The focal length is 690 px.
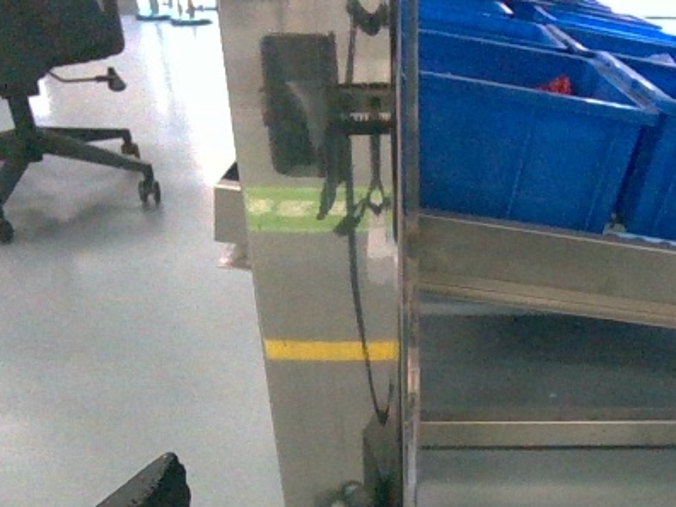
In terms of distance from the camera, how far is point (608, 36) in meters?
1.455

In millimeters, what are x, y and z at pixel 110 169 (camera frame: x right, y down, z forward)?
(-673, -244, 2186)

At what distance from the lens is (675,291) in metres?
0.816

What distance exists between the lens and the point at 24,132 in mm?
1889

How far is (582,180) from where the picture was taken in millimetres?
820

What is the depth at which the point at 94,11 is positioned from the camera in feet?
5.799

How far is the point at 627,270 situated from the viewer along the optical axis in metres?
0.812

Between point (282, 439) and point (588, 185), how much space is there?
0.717 metres

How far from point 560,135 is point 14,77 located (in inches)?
51.10

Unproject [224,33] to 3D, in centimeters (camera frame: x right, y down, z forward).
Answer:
(-2.3, -4.6, 15.2)

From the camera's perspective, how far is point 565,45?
49.25 inches

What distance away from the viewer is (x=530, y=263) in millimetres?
825

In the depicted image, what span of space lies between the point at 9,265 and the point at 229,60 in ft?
5.172

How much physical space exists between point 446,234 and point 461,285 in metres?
0.076

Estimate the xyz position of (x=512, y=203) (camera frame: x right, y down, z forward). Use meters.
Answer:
(0.216, -0.062, 0.843)

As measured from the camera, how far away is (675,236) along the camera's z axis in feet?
2.780
